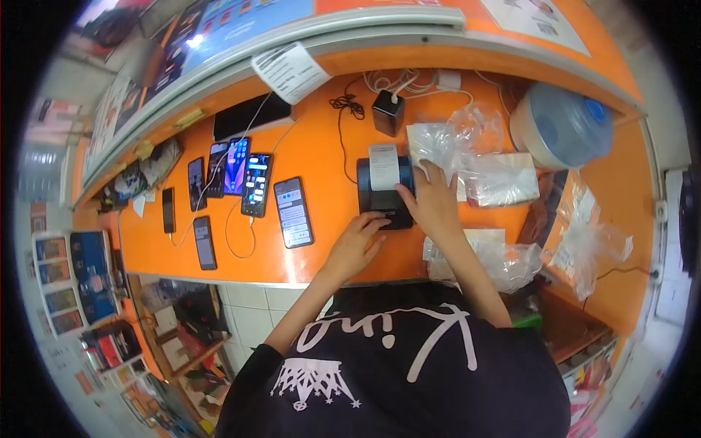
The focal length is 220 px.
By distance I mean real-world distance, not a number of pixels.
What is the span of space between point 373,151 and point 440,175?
159 millimetres

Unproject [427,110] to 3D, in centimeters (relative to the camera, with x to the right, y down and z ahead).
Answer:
(17.8, -27.0, 48.5)

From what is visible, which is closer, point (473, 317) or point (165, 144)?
point (473, 317)

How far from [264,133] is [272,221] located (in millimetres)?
452

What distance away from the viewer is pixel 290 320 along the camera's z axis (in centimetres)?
34.7

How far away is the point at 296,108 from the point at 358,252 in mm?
427

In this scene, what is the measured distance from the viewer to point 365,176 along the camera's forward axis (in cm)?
44.0

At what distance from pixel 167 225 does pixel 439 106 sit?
39.34 inches

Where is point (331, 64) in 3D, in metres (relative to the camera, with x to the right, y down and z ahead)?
(-0.026, -0.171, 0.201)

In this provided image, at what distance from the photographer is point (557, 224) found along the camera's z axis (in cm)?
33.8

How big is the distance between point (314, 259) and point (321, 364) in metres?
0.372

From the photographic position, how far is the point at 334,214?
54.3 centimetres

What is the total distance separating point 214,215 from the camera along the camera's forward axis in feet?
1.970

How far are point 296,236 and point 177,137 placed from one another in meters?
0.635

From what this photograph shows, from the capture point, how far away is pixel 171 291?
3.531 ft

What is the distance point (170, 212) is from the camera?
2.060 feet

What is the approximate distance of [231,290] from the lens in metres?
1.463

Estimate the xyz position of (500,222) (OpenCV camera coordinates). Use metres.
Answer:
(0.388, 0.005, 0.507)

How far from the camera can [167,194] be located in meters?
0.625
